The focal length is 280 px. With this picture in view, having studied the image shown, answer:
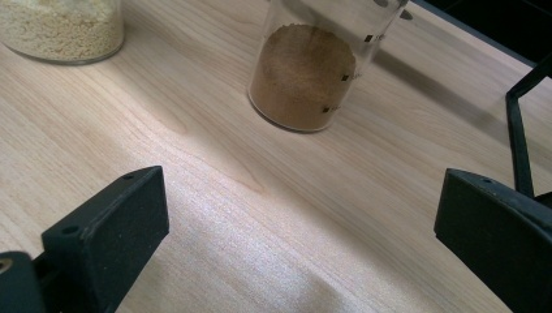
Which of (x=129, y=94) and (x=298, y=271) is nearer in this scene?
(x=298, y=271)

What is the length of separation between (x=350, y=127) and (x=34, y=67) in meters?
0.176

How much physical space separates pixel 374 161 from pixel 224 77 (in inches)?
4.16

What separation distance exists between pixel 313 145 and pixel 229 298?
0.093 metres

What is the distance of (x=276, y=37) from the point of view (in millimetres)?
136

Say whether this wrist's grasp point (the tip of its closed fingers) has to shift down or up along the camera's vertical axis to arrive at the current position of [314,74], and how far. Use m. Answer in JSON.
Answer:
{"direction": "up", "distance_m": 0.048}

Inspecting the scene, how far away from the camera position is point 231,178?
13.2cm

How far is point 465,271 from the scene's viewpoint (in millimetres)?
137

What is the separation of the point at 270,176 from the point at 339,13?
0.256ft

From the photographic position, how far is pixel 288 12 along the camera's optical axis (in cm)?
12.6

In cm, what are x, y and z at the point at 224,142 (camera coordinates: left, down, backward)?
(2.6, -0.7, -14.4)

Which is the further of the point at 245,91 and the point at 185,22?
the point at 185,22

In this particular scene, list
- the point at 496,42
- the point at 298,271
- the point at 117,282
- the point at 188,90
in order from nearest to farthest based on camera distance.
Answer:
the point at 117,282
the point at 298,271
the point at 188,90
the point at 496,42

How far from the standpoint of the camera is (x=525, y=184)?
0.647 ft

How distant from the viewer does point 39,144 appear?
11.4cm

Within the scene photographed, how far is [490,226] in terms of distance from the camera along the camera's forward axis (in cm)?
6.6

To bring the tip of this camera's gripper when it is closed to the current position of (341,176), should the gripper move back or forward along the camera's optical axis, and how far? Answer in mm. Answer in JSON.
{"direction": "forward", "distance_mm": 41}

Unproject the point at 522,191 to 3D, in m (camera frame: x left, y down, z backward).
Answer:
(-0.168, 0.023, -0.190)

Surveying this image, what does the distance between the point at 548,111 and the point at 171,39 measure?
1.299ft

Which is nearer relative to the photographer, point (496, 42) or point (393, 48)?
point (393, 48)

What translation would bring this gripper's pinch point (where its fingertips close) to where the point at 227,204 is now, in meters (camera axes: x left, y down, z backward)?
(0.030, 0.012, -0.010)

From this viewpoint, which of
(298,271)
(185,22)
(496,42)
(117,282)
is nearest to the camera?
(117,282)

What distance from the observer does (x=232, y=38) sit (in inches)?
8.27

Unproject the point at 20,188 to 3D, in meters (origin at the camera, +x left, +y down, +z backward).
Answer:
(0.092, 0.011, -0.101)

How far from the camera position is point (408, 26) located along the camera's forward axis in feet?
1.161

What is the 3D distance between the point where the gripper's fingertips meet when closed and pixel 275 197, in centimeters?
2.4

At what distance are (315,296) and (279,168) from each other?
61 millimetres
